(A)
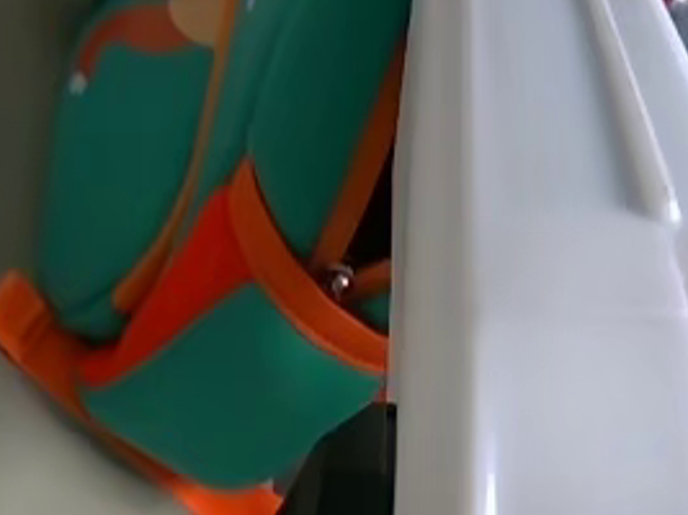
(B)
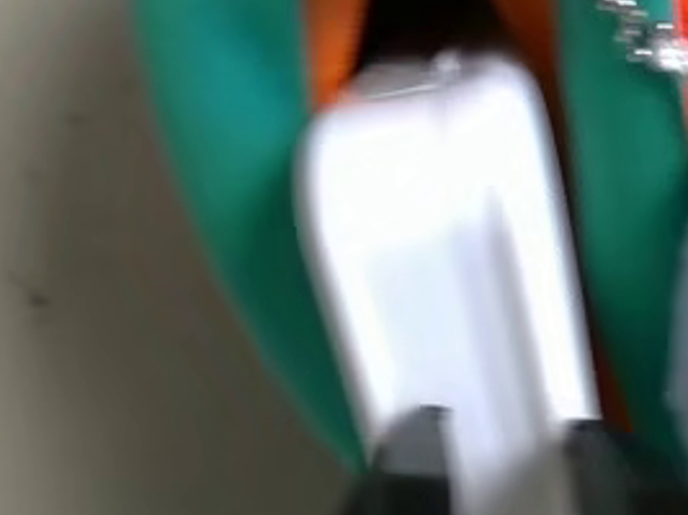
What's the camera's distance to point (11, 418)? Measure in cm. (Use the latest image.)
30.3

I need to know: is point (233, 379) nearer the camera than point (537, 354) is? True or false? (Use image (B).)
False

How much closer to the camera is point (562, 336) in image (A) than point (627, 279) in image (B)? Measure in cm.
7.8

